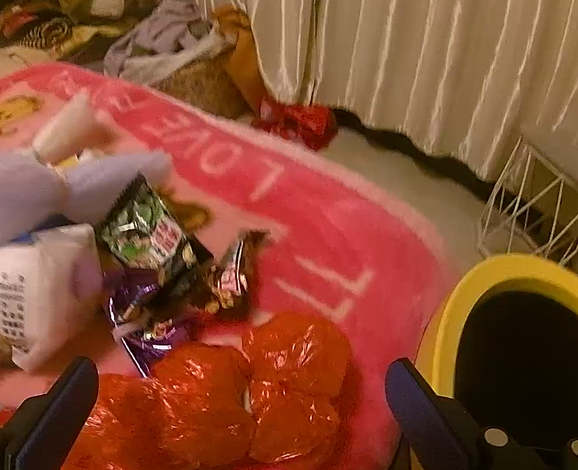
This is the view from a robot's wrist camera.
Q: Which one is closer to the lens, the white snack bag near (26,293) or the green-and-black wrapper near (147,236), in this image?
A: the white snack bag
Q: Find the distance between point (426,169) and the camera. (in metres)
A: about 1.399 m
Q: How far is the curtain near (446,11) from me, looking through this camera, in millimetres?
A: about 948 mm
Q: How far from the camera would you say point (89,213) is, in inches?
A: about 7.7 in
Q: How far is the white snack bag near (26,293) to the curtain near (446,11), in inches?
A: about 52.4 in
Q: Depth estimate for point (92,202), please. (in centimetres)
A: about 19.4 cm
